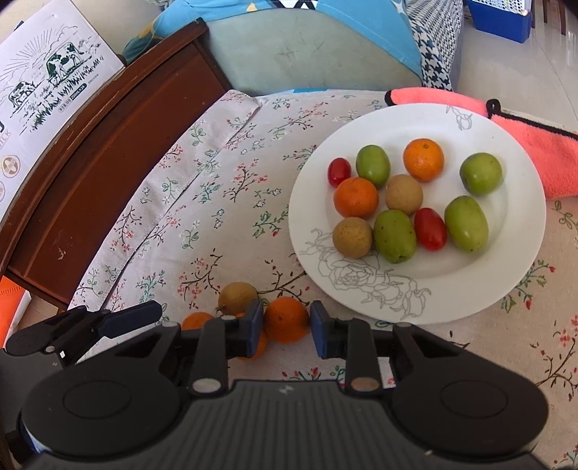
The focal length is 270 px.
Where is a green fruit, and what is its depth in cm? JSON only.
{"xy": [394, 234], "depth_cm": 15.6}
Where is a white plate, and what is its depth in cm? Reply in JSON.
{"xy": [448, 284], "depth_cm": 14.0}
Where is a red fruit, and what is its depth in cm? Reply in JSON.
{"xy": [430, 227], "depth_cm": 15.2}
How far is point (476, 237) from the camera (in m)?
0.132
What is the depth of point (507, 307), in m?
0.125
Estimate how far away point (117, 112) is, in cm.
28.6
